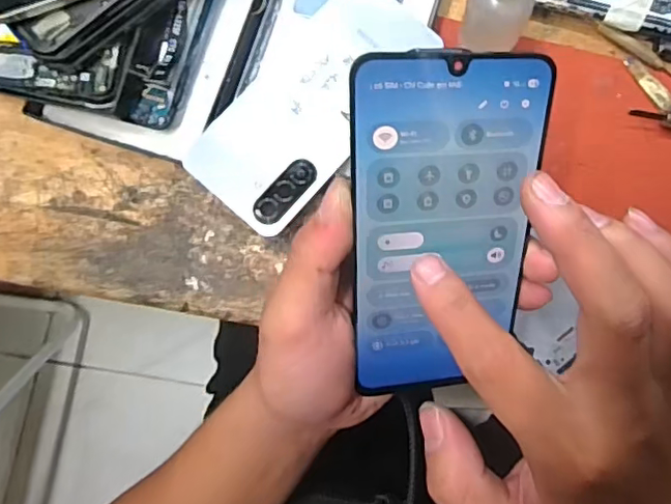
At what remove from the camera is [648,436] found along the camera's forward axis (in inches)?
7.68

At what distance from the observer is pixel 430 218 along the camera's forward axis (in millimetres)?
226

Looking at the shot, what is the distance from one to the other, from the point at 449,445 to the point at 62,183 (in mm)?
281

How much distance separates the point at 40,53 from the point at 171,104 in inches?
2.65

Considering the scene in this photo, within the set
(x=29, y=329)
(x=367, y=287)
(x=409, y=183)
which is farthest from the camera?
(x=29, y=329)

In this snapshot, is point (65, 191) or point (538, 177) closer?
point (538, 177)

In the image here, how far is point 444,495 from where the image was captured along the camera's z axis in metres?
0.217

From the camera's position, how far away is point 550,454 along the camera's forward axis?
194mm

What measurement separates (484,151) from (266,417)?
146 millimetres

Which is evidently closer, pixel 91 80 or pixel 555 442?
pixel 555 442

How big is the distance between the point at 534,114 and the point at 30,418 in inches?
41.44

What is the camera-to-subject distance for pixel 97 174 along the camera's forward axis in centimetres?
37.9

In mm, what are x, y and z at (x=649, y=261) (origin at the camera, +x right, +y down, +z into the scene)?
(106, 3, 182)

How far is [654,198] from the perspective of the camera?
0.345 metres

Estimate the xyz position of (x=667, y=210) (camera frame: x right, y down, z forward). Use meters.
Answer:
(0.213, -0.027, 0.344)

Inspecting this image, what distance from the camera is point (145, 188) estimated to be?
37.7 cm

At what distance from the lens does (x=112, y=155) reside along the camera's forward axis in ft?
1.242

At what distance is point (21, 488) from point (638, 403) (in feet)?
3.577

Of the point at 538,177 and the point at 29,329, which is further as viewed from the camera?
the point at 29,329

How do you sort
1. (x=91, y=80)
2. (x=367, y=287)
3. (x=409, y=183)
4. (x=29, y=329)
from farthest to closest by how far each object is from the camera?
(x=29, y=329), (x=91, y=80), (x=367, y=287), (x=409, y=183)

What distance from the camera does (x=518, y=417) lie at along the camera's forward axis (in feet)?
0.644

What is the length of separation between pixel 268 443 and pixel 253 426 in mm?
15

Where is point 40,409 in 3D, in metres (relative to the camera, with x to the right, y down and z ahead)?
(-0.455, 0.247, 1.054)
